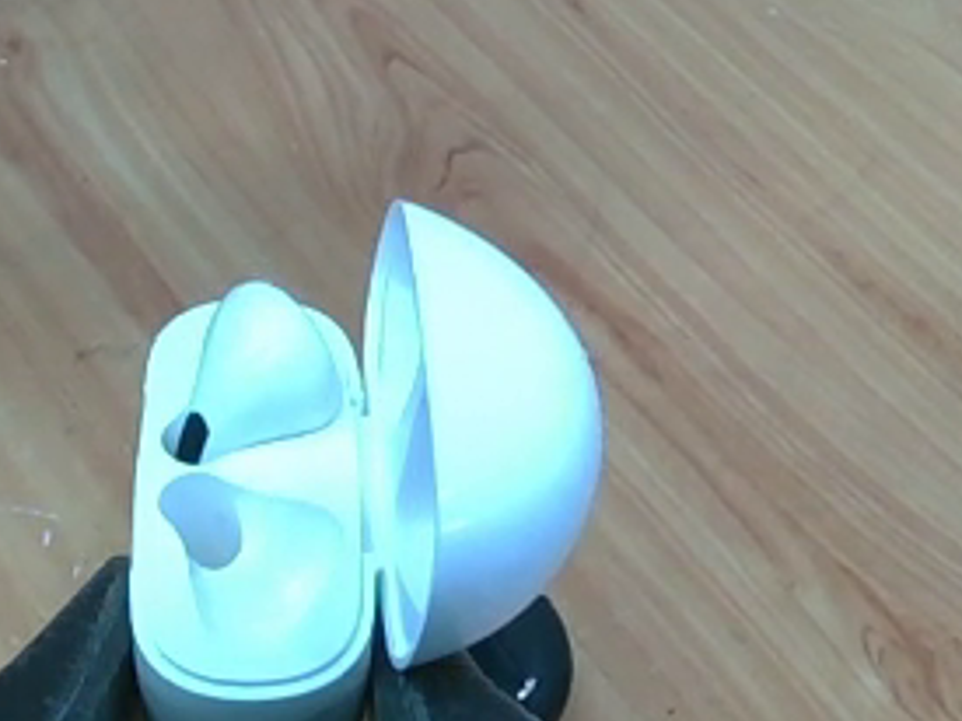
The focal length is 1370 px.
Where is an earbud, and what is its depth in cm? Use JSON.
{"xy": [271, 383], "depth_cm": 12.4}
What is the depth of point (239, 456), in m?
0.122
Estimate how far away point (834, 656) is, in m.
0.311
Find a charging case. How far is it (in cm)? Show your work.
Pixel: (425, 498)
Endpoints: (133, 643), (548, 299)
Apparent size = √((548 − 133)² + (643 − 299)²) = 539 px
Real size ≈ 4.5 cm
Distance = focal length × real size / apparent size = 1370 × 4.5 / 539 = 11.4 cm
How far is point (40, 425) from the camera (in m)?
0.319
